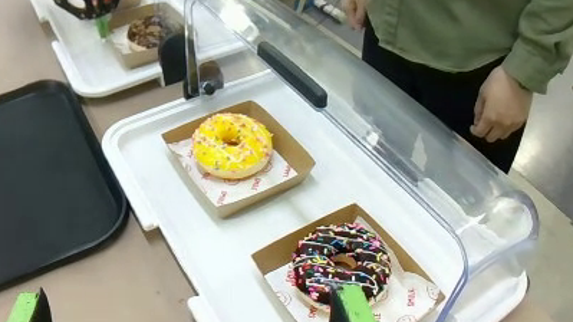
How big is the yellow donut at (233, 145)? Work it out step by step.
Actual span ≈ 9.0 cm
Opposite edges: (194, 146), (272, 146)
Span in pixels = 272 - 194 = 78 px
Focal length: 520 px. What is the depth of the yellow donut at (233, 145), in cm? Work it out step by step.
Depth = focal length · actual span / span in pixels = 520 · 9.0 / 78 = 60.0 cm
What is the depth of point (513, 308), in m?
0.451
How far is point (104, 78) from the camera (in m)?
0.772
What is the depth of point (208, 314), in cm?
45.3
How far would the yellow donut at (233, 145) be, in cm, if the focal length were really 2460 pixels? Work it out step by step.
Depth = focal length · actual span / span in pixels = 2460 · 9.0 / 78 = 283.8 cm
